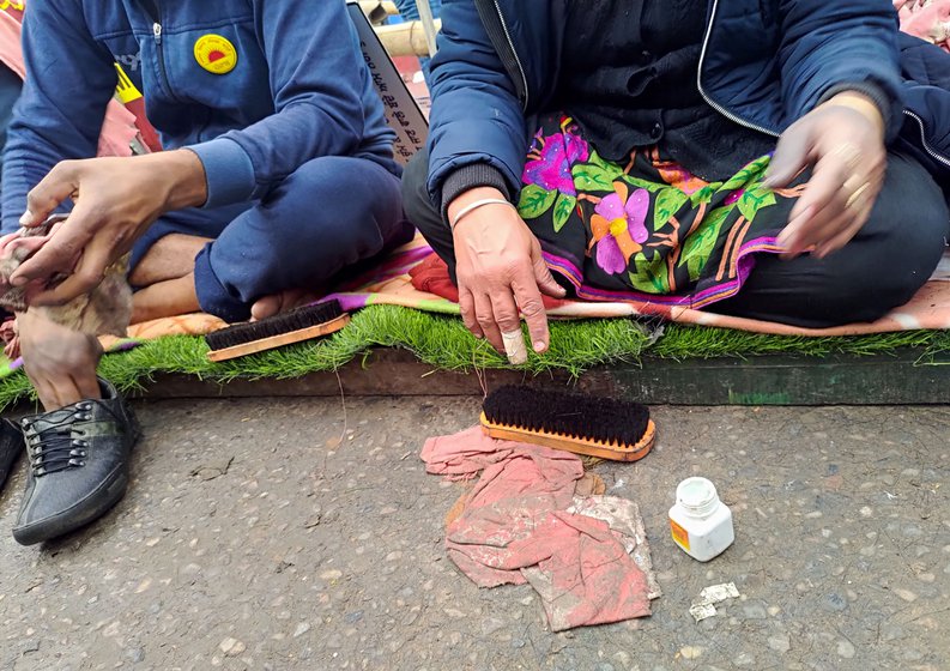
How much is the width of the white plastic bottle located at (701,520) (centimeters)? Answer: 5.3 cm.
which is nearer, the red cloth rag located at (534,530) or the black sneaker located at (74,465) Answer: The red cloth rag.
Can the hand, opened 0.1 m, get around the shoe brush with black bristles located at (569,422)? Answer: Yes.
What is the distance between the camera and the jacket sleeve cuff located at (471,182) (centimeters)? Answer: 79.8 cm.
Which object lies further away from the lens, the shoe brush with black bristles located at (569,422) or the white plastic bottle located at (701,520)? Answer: The shoe brush with black bristles.
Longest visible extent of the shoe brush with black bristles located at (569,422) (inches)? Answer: 7.0 in.
